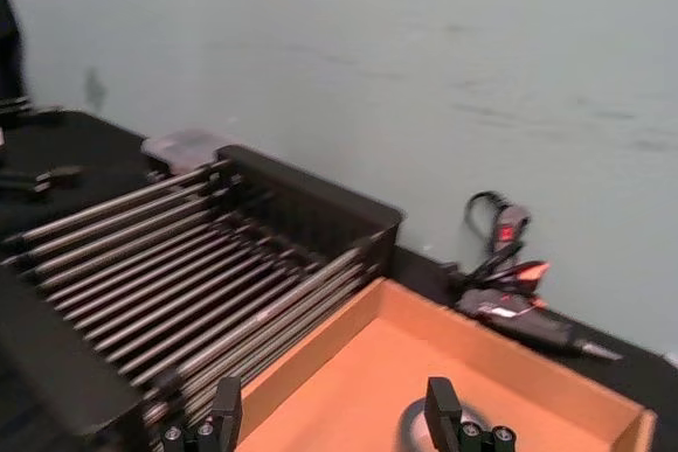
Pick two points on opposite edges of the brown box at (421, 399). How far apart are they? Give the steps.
True size ≈ 24.5 cm
Opposite edges: (250, 385), (654, 420)
Size in the image = √((654 − 250)² + (420 − 385)²) = 406 px
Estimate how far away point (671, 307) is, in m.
0.355
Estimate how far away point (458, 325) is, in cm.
34.6
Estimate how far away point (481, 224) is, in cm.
42.8
